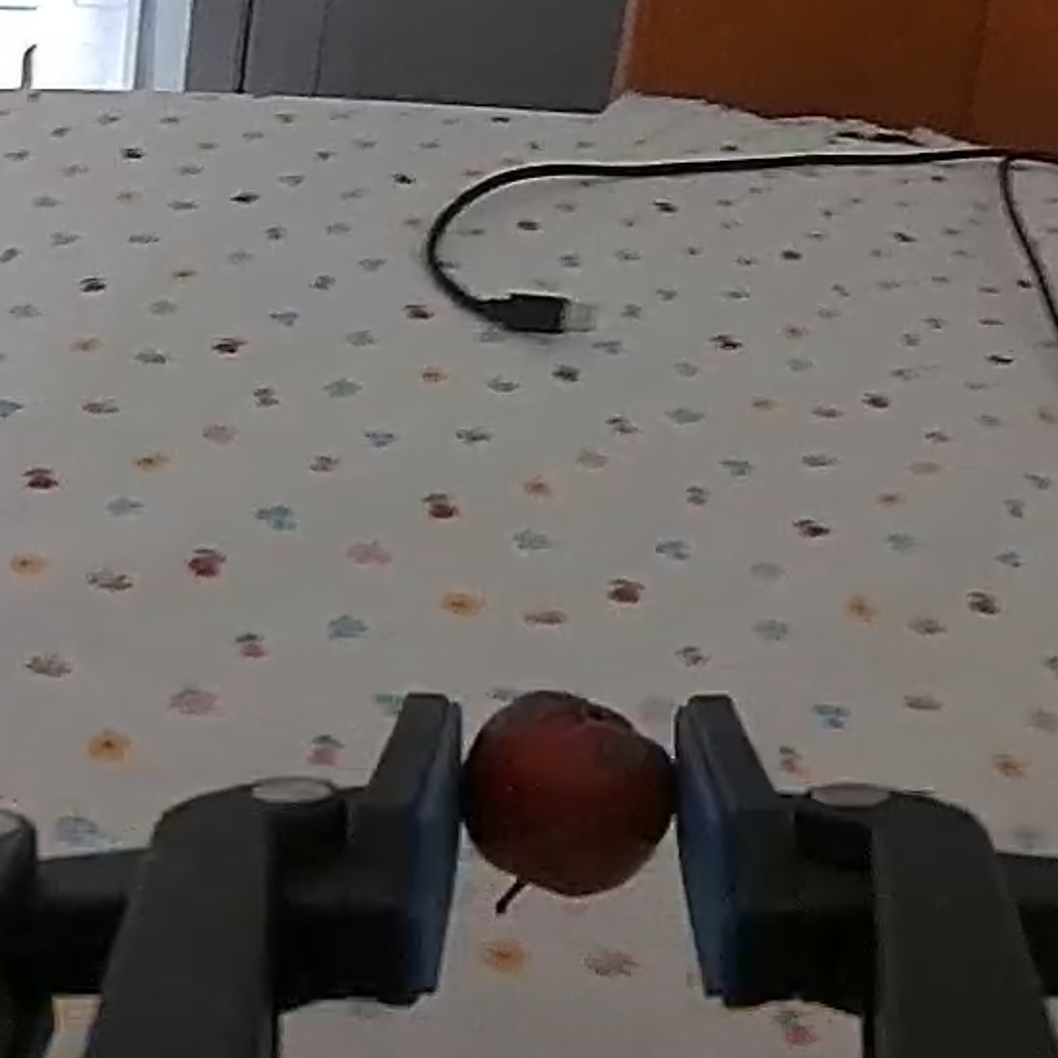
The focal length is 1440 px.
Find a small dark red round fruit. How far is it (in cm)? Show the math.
Position in the image: (567, 786)
Endpoints: (473, 749), (658, 841)
Apparent span = √((658 - 473)² + (841 - 749)²) = 207 px
Physical span ≈ 2.0 cm
Depth = focal length · physical span / apparent span = 1440 · 2.0 / 207 = 13.9 cm
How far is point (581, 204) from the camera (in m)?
0.48
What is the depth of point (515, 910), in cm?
23.3
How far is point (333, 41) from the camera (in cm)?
174.1
